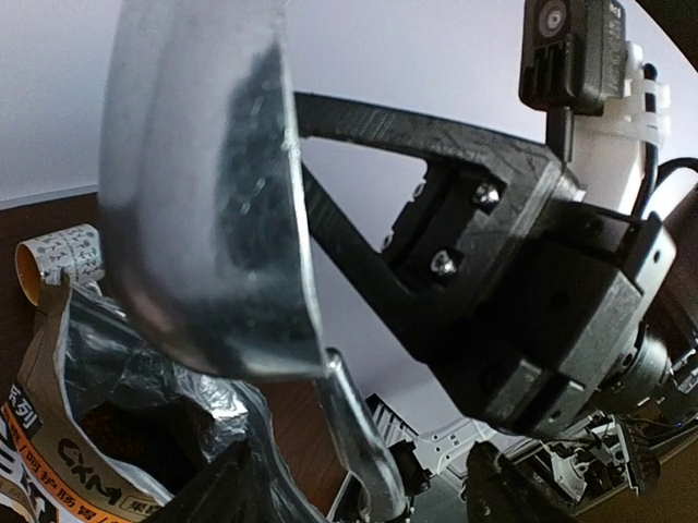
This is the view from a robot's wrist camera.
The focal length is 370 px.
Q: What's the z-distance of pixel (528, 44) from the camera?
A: 10.7cm.
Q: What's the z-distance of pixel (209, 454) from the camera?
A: 20.7cm.
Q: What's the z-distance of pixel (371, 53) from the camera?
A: 57.2cm.
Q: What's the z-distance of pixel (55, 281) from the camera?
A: 35.1cm.
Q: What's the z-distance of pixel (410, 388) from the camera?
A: 74.5cm.
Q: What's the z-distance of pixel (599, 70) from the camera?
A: 8.4cm.
